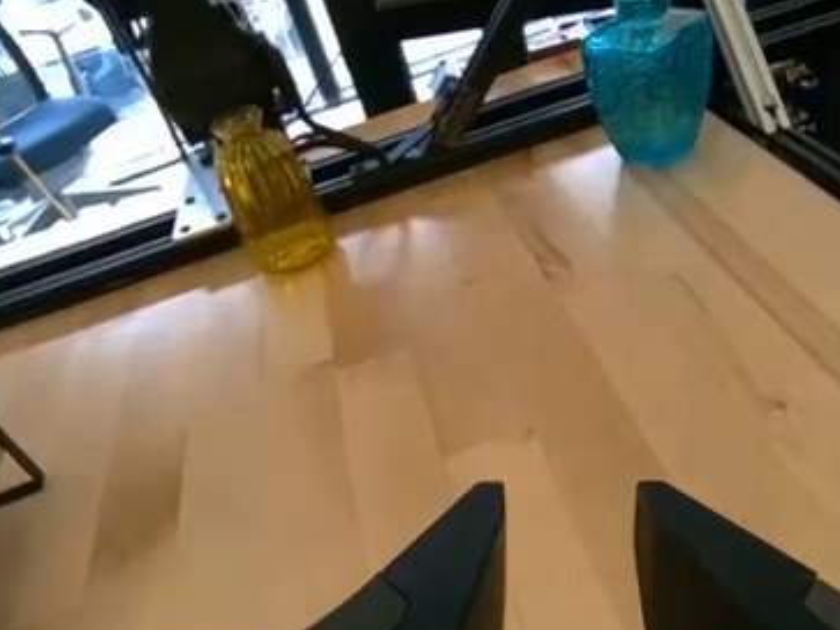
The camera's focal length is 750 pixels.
Prompt: I'd like the distance from the camera to the yellow vase located at (283, 223). Give it in metres.
Response: 0.523

Prompt: I need the width of the yellow vase located at (283, 223). Give it in metres.
Response: 0.058

Prompt: What is the length of the yellow vase located at (283, 223) at its widest or tallest, whichever is longer, in metres?
Response: 0.111

Prompt: Estimate the distance between the camera and the blue vase located at (646, 52). Give it in metres.
Response: 0.484

Prompt: Based on this photo, what's the distance between the blue vase located at (646, 52) and the yellow vase located at (283, 223), in metres?
Response: 0.270

